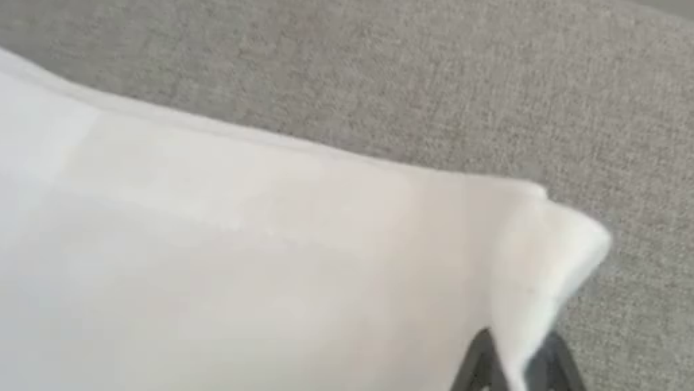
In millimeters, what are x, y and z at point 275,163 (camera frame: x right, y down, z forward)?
(-13, -6, 136)

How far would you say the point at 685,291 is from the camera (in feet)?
0.389

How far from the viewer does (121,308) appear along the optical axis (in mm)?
129

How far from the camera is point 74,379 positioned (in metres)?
0.125

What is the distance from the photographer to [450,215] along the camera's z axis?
0.124 metres

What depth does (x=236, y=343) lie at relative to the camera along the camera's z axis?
0.401 feet

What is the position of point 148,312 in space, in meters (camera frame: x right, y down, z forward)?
(-0.035, 0.022, 0.128)

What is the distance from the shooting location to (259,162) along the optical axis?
136 mm

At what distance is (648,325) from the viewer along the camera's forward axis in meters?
0.117

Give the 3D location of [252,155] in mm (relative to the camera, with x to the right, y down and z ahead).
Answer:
(-18, -7, 137)

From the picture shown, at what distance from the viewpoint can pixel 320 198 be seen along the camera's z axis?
13.1 centimetres

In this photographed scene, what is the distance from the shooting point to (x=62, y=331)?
128mm
